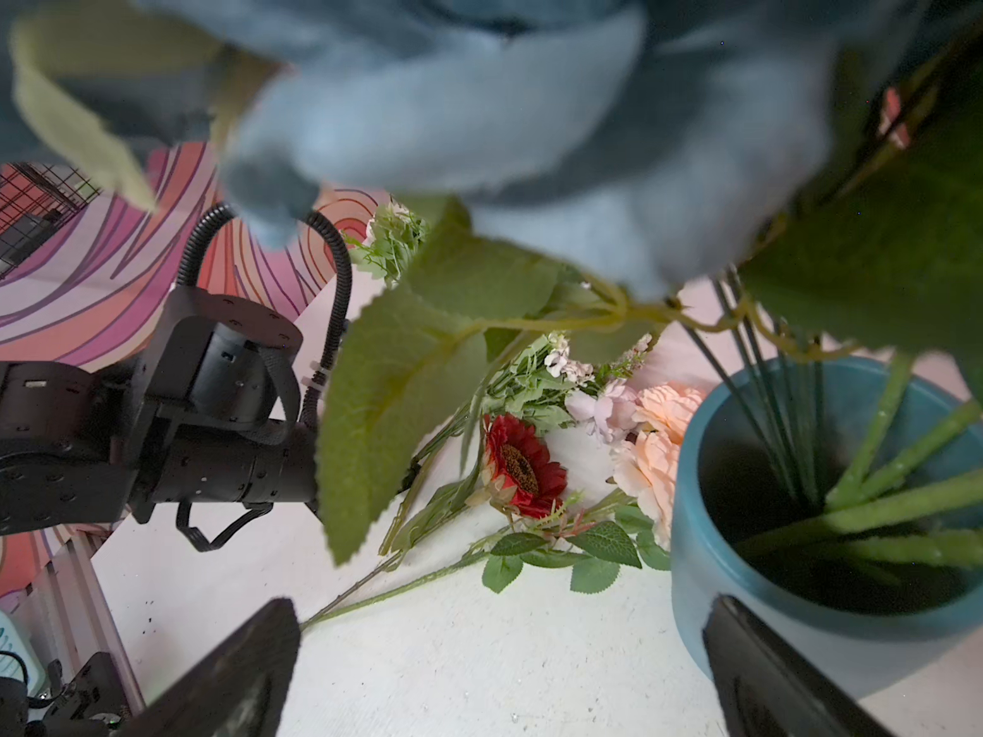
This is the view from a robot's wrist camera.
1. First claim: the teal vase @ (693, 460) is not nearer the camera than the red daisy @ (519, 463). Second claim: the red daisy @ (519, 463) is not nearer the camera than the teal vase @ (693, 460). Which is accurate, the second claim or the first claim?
the second claim
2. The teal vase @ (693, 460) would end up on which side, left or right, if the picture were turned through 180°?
left
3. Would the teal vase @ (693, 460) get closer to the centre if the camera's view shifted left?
no
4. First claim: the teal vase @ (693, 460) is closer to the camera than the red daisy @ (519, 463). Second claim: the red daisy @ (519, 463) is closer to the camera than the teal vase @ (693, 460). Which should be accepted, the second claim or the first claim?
the first claim
